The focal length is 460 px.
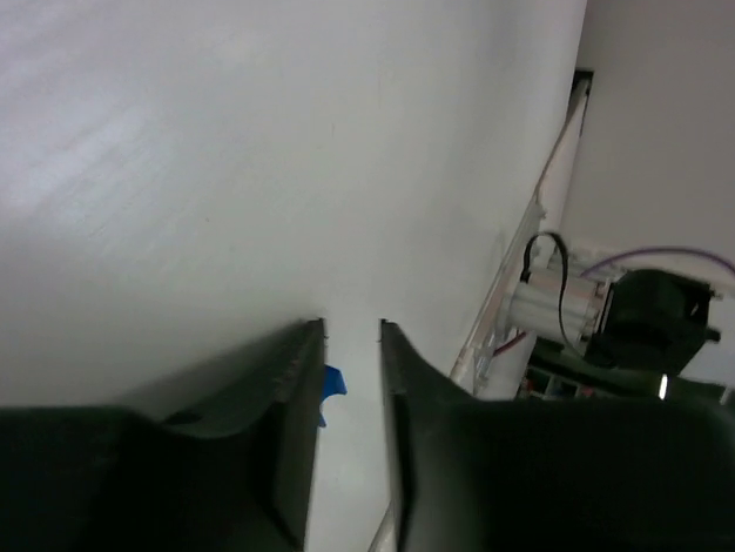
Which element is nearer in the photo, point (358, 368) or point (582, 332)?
point (358, 368)

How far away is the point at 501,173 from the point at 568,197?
441 millimetres

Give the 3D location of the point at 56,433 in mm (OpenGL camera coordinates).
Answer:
(-22, -11, -33)

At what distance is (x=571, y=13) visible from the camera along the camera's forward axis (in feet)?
1.29

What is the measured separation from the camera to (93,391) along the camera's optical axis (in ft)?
0.28

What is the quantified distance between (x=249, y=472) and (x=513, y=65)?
0.28m

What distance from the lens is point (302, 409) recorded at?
0.359 ft

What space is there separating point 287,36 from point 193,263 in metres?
0.06

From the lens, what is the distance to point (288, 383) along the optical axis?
0.312 ft

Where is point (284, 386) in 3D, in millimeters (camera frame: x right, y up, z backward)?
(-17, -22, -93)

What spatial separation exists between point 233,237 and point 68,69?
1.85 inches

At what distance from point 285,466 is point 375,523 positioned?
0.23 meters

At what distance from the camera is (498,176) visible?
0.33 metres

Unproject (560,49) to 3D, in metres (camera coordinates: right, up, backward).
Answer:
(0.169, 0.198, -0.398)

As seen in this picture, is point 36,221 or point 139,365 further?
point 139,365

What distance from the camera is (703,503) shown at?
30mm

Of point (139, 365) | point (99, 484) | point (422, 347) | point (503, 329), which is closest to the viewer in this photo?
point (99, 484)

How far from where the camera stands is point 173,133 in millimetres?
84

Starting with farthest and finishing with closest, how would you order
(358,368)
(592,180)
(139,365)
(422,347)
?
1. (592,180)
2. (422,347)
3. (358,368)
4. (139,365)

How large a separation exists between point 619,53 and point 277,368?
1.987 ft

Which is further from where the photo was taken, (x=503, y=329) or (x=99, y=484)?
(x=503, y=329)

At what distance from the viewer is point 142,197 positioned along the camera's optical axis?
8.3 centimetres

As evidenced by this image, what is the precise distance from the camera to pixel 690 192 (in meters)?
0.61
